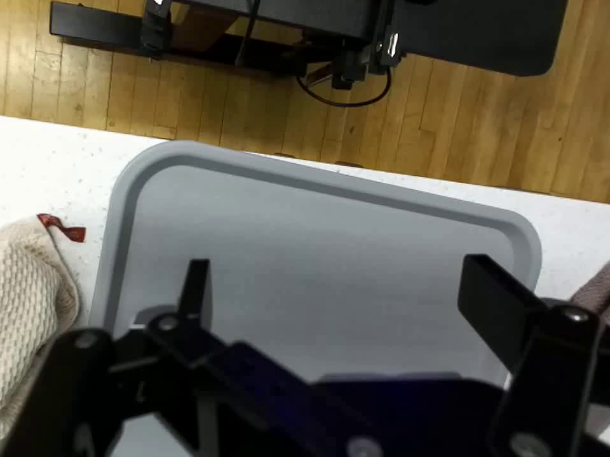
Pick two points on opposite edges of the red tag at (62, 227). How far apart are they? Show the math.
Actual span ≈ 3.6 cm
Opposite edges: (39, 219), (84, 236)
Span in the image = √((84 − 39)² + (236 − 219)²) = 48 px
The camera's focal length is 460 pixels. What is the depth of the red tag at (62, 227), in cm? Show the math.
Distance from the camera = focal length × actual span / span in the image = 460 × 3.6 / 48 = 34.5 cm
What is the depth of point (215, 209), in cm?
38.8
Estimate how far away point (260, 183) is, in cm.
39.3
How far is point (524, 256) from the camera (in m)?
0.461
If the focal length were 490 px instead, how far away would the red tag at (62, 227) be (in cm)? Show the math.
Distance from the camera = focal length × actual span / span in the image = 490 × 3.6 / 48 = 36.8 cm
